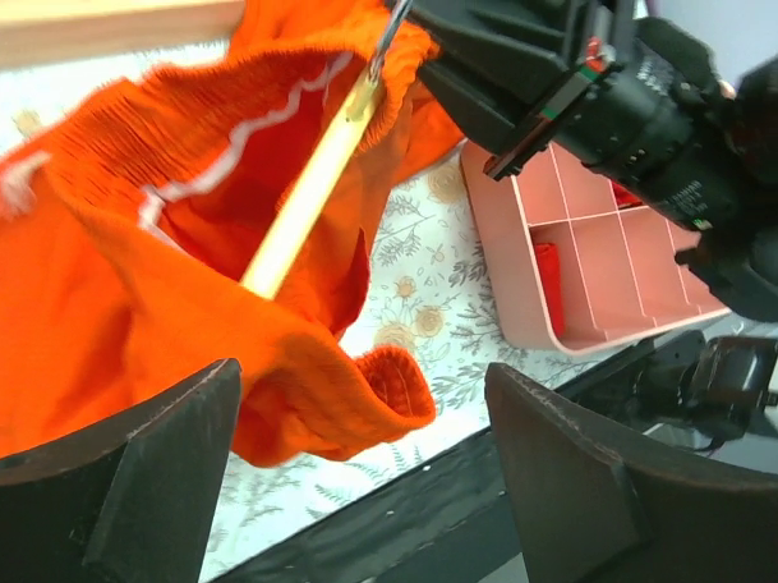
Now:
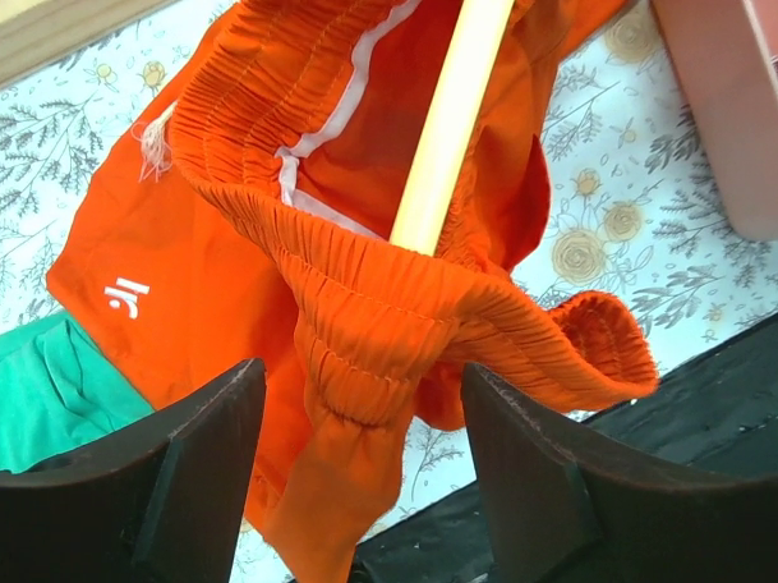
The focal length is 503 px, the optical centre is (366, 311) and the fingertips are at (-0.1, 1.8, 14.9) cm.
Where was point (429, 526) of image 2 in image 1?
[244, 580]
